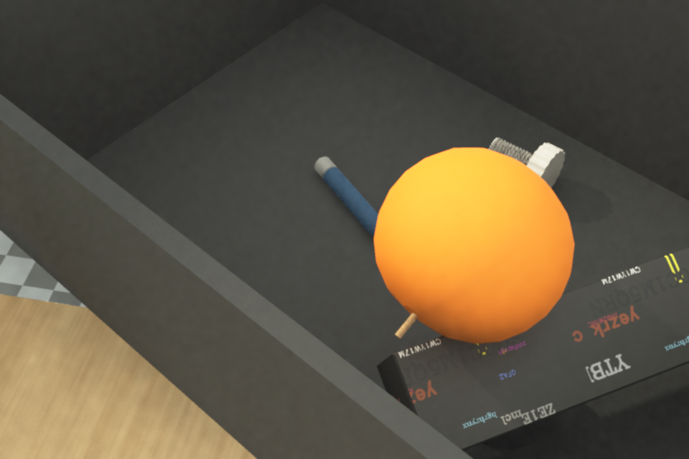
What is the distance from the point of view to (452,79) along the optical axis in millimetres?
557

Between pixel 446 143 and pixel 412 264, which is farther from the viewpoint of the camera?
pixel 446 143

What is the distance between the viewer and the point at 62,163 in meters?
0.357

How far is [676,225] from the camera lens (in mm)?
478

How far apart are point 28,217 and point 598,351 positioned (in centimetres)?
26.2

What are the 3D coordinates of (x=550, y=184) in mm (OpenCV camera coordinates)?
(108, -24, 492)

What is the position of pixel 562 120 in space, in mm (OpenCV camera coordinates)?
(121, -60, 519)

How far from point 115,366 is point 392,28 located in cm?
26.9

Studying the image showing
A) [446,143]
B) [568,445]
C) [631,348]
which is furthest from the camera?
[446,143]

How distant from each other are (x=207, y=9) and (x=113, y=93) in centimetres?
7.4

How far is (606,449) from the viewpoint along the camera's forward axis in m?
0.399

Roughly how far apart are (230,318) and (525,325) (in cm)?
10.2

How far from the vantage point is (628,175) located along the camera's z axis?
0.502m

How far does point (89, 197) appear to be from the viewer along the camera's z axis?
1.155ft

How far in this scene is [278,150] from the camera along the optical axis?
523mm

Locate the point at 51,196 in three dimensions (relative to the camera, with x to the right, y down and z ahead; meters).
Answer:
(-0.121, -0.014, 0.388)

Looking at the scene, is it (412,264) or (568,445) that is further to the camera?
(568,445)

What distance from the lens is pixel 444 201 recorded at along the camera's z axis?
1.019 ft

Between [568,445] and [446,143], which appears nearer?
[568,445]

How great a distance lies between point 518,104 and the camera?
0.536 m

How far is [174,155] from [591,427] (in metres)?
0.266

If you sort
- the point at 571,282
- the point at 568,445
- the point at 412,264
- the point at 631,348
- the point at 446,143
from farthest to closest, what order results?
1. the point at 446,143
2. the point at 571,282
3. the point at 568,445
4. the point at 631,348
5. the point at 412,264

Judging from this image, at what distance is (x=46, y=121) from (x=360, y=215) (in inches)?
6.72
